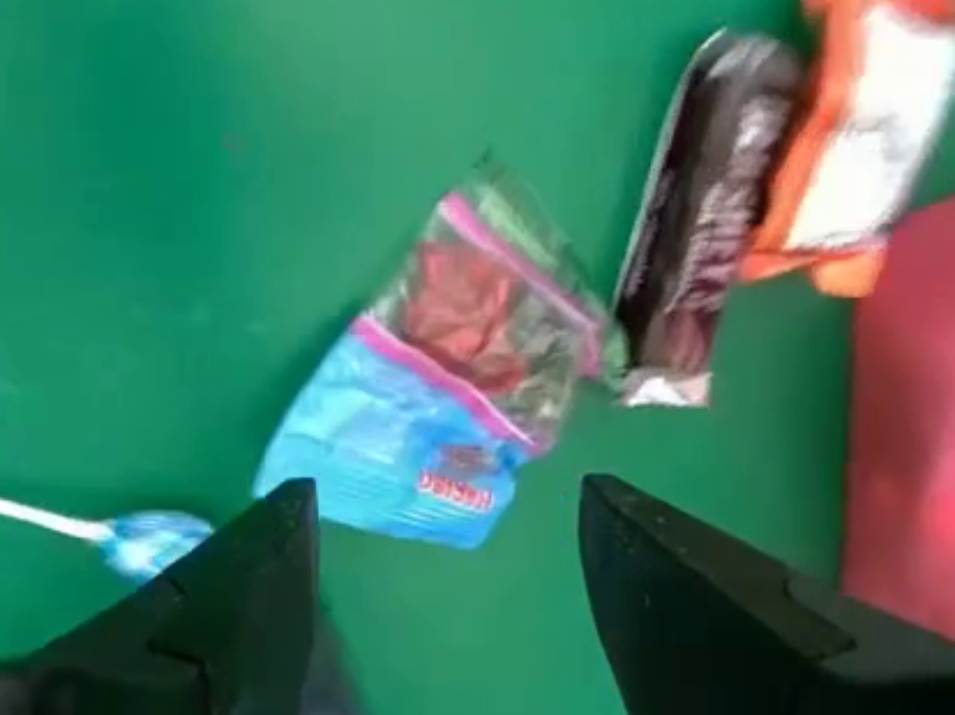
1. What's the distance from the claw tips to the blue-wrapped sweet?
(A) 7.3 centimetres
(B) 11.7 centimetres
A
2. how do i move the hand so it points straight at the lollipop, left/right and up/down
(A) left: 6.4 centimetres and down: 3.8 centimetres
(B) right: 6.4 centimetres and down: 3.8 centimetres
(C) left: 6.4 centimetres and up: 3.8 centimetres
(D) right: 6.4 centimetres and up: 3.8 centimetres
A
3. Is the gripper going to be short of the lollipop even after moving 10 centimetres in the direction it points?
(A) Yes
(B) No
B
